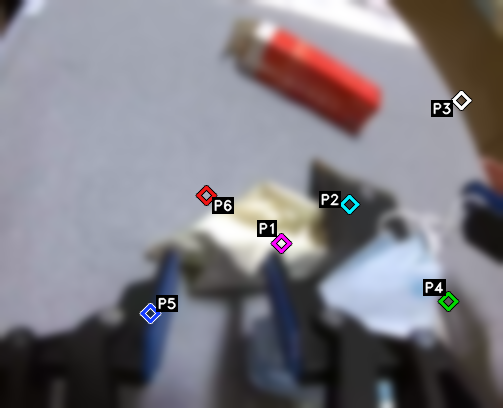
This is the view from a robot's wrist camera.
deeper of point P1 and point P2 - Point P2
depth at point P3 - 23.1 inches
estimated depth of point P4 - 8.0 inches
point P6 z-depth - 6.6 inches
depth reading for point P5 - 3.2 inches
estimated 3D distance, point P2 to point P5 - 5.3 inches
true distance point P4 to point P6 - 7.9 inches
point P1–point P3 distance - 27.7 inches
